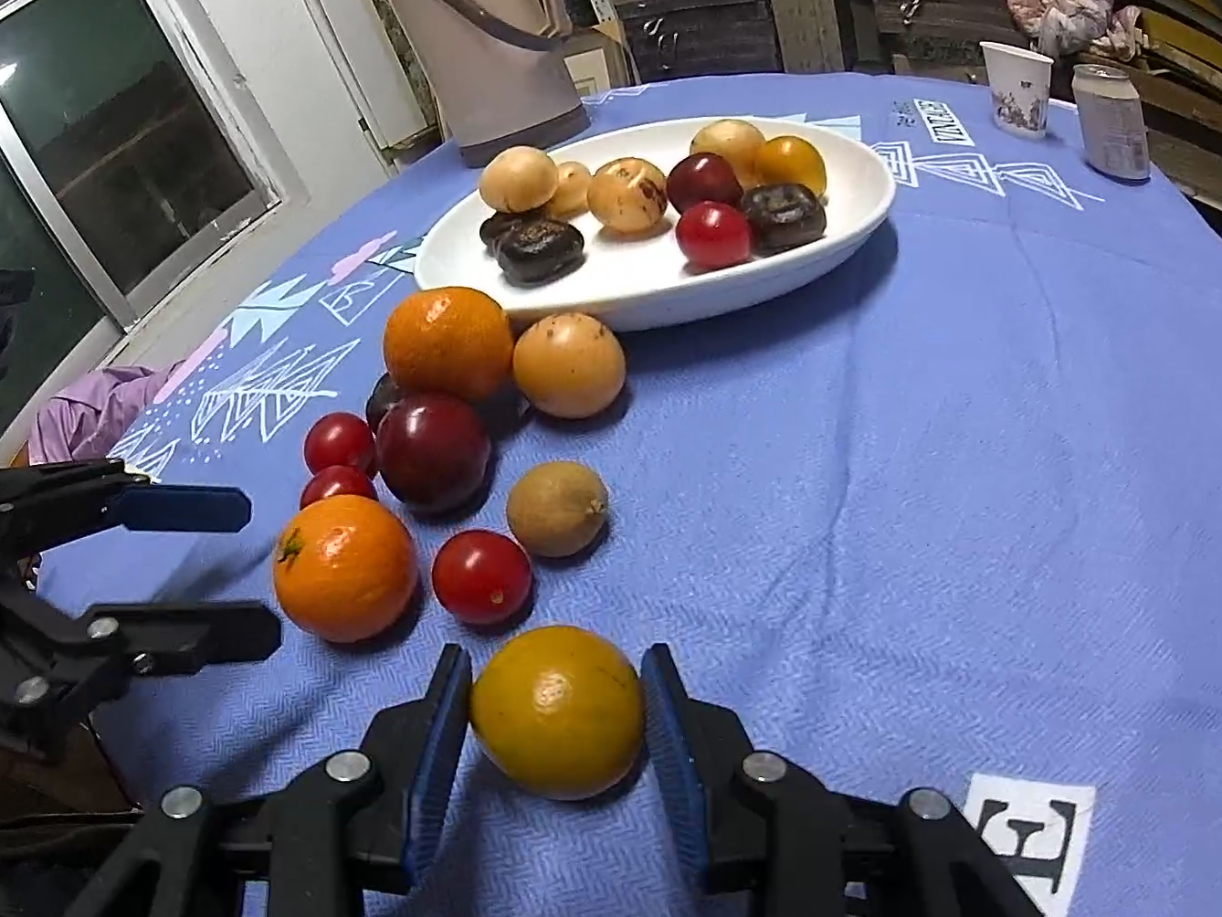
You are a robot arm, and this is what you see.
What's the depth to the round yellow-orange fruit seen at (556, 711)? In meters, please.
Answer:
0.096 m.
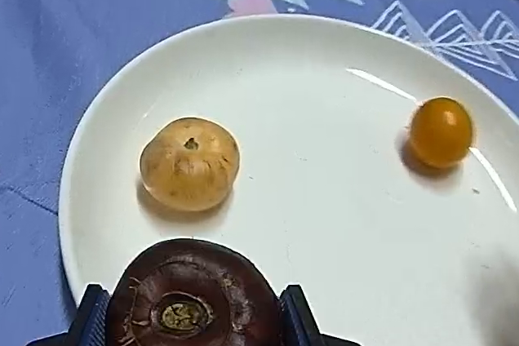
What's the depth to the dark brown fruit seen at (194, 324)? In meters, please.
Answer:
0.107 m.
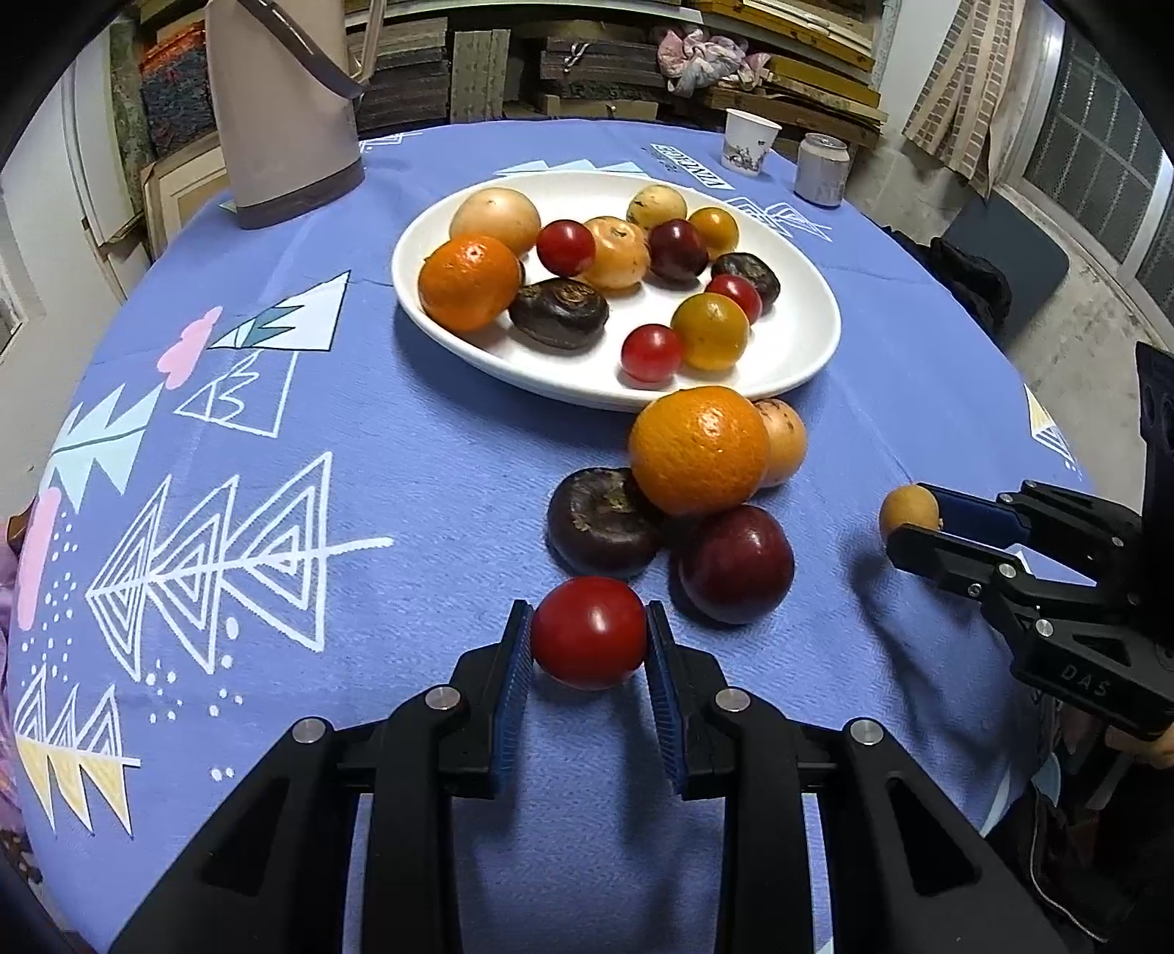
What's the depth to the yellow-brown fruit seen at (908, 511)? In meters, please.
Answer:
0.140 m.
